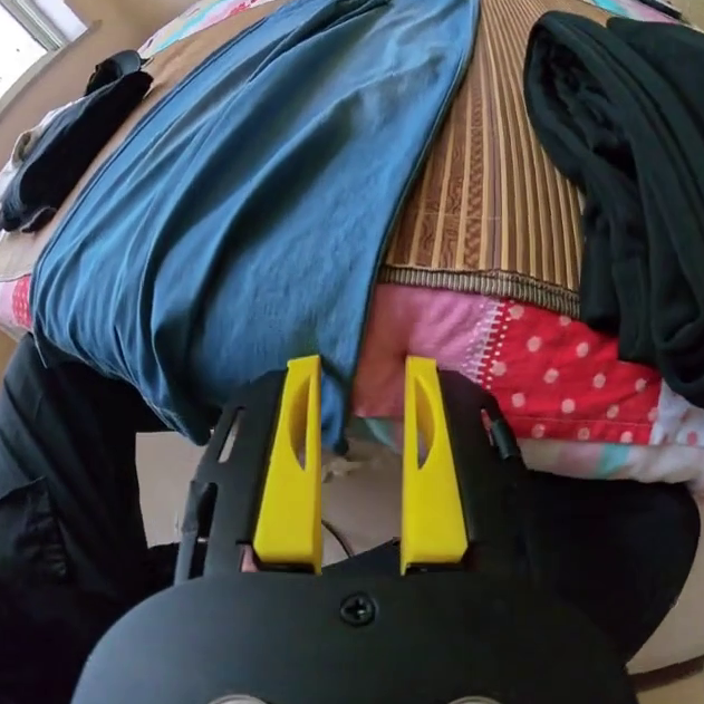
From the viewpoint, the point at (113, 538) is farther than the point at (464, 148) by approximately 0.103 m.
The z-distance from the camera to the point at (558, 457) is 0.170 m.
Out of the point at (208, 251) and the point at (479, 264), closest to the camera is the point at (479, 264).
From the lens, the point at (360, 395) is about 0.200 m away.
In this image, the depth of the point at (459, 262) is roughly 0.179 m.
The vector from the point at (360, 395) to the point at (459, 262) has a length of 0.103 m.
